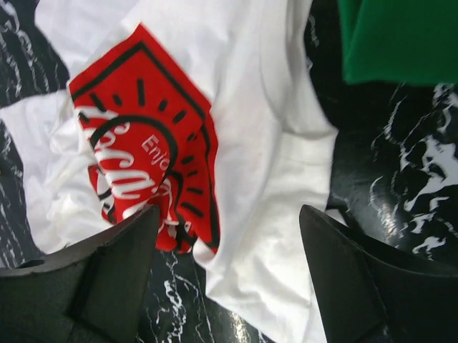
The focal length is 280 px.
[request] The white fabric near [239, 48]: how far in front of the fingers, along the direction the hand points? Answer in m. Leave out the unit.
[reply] 0.157
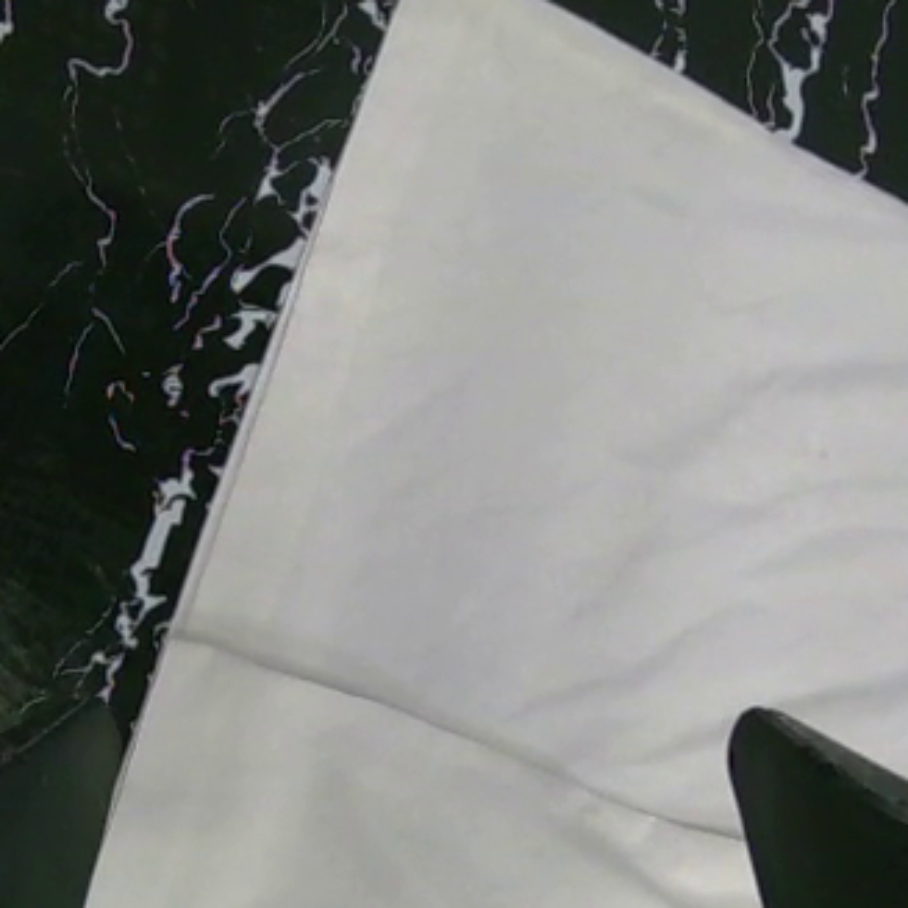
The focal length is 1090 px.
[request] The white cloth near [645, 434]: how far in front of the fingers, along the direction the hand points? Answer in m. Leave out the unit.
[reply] 0.222
